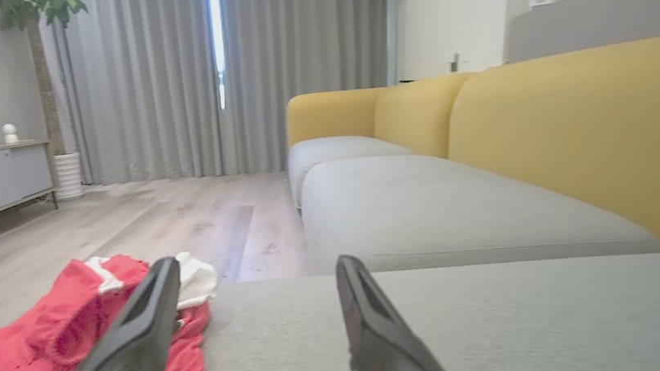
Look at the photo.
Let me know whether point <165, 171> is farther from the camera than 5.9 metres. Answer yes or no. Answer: No.
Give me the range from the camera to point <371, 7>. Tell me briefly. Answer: It's 3.76 metres away.
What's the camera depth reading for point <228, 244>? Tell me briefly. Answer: Around 1.77 metres.
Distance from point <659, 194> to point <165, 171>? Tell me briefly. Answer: 3.62 metres
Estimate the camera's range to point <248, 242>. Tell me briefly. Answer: About 1.81 metres from the camera.
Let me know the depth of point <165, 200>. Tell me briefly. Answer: 2.74 metres, roughly.
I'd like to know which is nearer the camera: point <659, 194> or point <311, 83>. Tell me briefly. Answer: point <659, 194>
